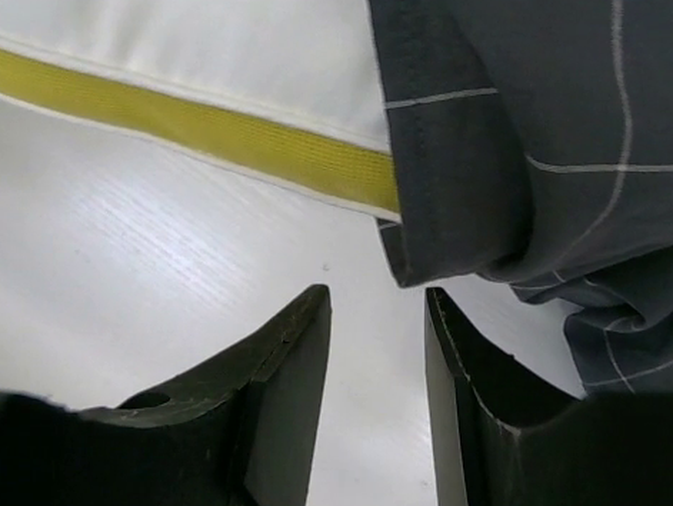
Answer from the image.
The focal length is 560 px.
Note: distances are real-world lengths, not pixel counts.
How far is it from the spot at (187, 140) over to the spot at (550, 349)? Roughly is fine.
Answer: 0.22 m.
How far is it from the spot at (576, 102) over to the spot at (135, 289)? Roughly is fine.
Answer: 0.28 m.
How far is it from the spot at (12, 97) over to the spot at (230, 106)? Roughly is fine.
Answer: 0.07 m.
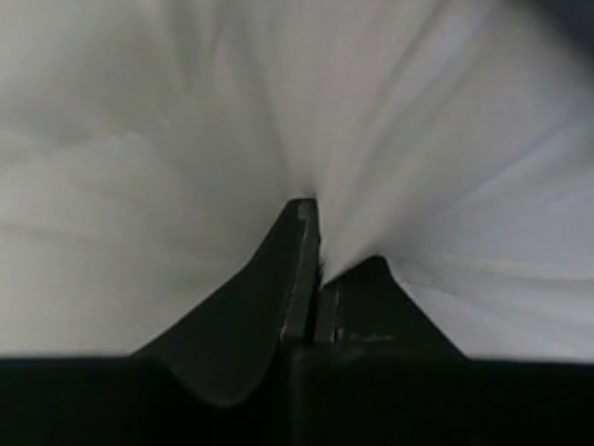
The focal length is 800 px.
How far is it from the spot at (130, 288) over to the spot at (374, 438)? Roughly is fine.
Answer: 0.15 m.
How far is it from the spot at (71, 100) over to the spot at (497, 134)? Roughly is fine.
Answer: 0.09 m.
How far is it from the spot at (155, 149) over to the spot at (240, 252)? Roughly is fine.
Answer: 0.03 m.
